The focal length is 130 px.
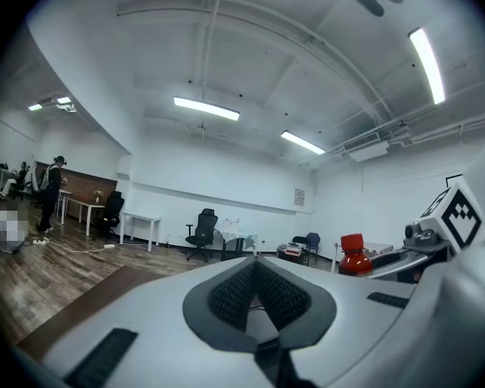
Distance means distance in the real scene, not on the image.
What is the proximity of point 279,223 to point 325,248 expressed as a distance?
180.3cm

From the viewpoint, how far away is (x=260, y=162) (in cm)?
397.8

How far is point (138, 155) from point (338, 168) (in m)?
6.266

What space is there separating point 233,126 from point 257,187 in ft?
6.374

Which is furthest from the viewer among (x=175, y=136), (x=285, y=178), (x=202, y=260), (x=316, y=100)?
(x=285, y=178)

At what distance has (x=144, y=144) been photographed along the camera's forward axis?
120.28 inches

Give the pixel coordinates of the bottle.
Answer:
[355, 258]

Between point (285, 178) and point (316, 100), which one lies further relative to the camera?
point (285, 178)

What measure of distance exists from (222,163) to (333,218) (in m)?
3.933

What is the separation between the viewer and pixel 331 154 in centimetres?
323.0

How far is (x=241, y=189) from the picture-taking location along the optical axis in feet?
12.263

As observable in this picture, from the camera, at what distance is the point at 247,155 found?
3.866 meters

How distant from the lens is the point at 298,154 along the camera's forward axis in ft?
13.238

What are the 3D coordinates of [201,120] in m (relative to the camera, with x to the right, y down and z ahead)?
(-1.169, -2.033, 3.143)

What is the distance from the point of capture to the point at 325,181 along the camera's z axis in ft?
13.209

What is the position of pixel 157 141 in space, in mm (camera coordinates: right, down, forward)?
(-2465, -1489, 3171)

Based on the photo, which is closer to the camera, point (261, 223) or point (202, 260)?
point (202, 260)

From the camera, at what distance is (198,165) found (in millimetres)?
3451
